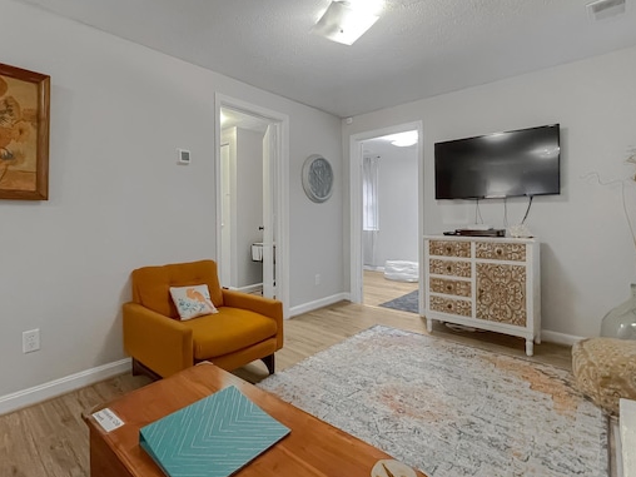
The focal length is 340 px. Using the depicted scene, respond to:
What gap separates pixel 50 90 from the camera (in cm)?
196

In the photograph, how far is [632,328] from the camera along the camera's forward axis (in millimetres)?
2592

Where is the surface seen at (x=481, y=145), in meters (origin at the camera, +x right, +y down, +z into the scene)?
(1.55, -0.89, 3.38)

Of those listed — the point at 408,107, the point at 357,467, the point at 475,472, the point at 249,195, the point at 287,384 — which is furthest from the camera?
the point at 249,195

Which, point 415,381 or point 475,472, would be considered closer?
point 475,472

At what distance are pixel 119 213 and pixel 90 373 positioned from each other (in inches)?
43.1

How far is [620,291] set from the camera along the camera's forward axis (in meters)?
2.90

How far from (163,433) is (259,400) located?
37 centimetres

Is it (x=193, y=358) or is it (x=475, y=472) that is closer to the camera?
(x=475, y=472)

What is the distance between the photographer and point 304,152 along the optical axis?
390 centimetres

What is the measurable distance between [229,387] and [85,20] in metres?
2.41

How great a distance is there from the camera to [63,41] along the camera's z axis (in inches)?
79.1

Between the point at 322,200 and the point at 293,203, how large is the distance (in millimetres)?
497

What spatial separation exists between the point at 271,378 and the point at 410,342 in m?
1.34

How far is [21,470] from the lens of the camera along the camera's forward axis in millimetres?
1426

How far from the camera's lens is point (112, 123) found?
2245 millimetres

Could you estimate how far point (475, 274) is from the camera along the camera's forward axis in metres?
3.11

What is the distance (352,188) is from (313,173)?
0.65 meters

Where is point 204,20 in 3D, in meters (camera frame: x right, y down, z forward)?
(-0.74, -1.42, 2.14)

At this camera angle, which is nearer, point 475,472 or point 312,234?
point 475,472

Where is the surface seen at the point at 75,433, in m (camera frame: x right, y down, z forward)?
(-1.25, 1.01, 1.68)

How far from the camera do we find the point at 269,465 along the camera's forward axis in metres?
0.97

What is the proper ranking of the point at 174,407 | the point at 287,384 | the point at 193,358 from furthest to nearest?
the point at 287,384 > the point at 193,358 > the point at 174,407
